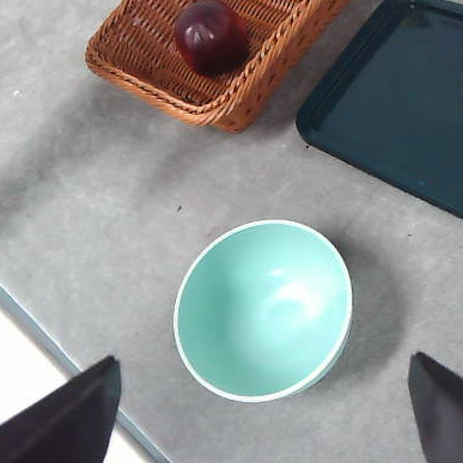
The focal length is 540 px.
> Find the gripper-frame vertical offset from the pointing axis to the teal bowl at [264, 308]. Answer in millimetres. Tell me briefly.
Move the gripper 114 millimetres down.
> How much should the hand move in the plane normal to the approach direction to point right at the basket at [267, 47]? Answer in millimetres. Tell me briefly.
Go 2 millimetres to the right and 62 millimetres up.
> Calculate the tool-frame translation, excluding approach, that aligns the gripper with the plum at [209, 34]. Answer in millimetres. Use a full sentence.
It's 47 millimetres to the left and 71 millimetres up in the gripper's frame.
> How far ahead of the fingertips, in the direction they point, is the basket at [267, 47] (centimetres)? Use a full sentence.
The forward offset of the basket at [267, 47] from the gripper's fingertips along the approach axis is 34.4 centimetres.
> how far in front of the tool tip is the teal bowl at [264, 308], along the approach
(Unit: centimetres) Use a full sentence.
Only counting the approach direction, the teal bowl at [264, 308] is forward of the fingertip plane by 24.3 centimetres.
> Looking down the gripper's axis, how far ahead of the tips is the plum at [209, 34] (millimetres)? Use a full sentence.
The along-axis distance from the fingertips to the plum at [209, 34] works out to 394 millimetres.
